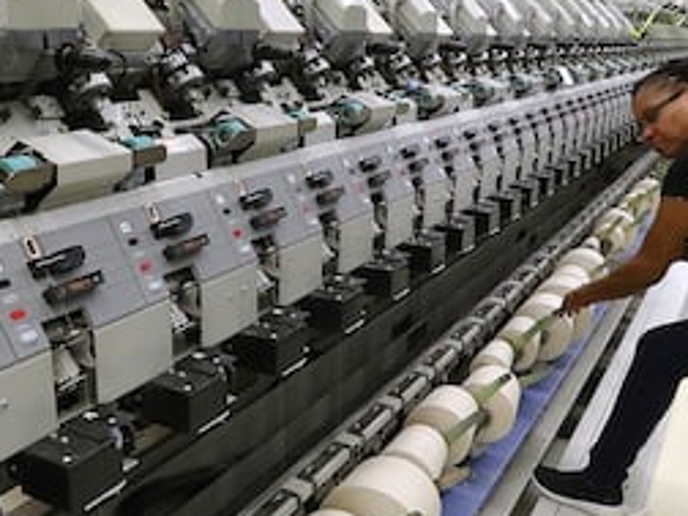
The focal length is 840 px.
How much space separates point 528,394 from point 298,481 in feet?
5.64

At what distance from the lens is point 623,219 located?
19.8 ft

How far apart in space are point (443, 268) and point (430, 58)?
1306 mm

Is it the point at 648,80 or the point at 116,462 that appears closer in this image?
the point at 116,462

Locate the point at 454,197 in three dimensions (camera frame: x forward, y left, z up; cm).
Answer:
(419, -50, 28)

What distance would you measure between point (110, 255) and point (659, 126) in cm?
178

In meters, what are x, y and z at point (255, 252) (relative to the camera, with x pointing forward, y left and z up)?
(2.64, 0.29, 0.02)

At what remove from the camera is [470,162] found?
445 cm

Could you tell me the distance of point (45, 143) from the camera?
198 cm

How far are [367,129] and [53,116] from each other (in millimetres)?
1635

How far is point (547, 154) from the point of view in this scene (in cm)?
597

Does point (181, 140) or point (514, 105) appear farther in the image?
point (514, 105)

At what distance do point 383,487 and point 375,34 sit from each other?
2.08 meters

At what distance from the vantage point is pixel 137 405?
2173mm

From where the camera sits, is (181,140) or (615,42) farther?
(615,42)

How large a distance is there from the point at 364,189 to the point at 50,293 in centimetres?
172

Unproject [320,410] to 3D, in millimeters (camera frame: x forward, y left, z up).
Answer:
(3111, 95, -567)

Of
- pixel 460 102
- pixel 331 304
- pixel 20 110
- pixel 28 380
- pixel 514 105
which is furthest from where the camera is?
pixel 514 105

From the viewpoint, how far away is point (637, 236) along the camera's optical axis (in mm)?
6875

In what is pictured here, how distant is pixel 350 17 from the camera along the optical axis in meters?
3.52

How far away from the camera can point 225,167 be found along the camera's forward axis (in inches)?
105

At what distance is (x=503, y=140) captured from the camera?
5.03 m

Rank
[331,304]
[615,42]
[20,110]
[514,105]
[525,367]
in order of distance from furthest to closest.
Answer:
[615,42], [514,105], [525,367], [331,304], [20,110]
